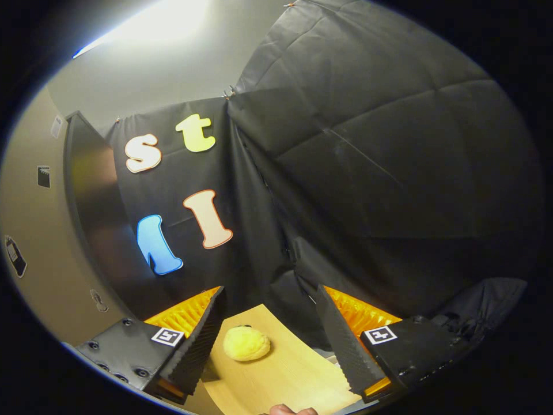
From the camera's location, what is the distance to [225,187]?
897mm

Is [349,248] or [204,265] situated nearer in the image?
[349,248]

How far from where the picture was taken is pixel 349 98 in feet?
1.150

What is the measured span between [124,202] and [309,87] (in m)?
0.840

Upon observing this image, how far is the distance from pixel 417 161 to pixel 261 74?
0.689 m

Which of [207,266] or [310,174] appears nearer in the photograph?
[310,174]

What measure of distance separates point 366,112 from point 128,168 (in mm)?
909

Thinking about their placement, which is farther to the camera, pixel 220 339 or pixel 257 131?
pixel 257 131

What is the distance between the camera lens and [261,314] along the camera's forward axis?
68.5 cm

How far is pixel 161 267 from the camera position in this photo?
0.627m

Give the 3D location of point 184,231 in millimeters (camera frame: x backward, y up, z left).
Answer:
(-738, -119, 409)

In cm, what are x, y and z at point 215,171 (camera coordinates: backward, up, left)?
(-87.6, 20.7, 30.7)

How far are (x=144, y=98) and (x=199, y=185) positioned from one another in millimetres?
729

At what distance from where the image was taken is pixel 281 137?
64.0cm

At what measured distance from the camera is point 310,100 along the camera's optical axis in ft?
1.486

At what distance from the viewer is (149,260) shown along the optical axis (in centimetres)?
60.2

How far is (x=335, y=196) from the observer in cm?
53.5
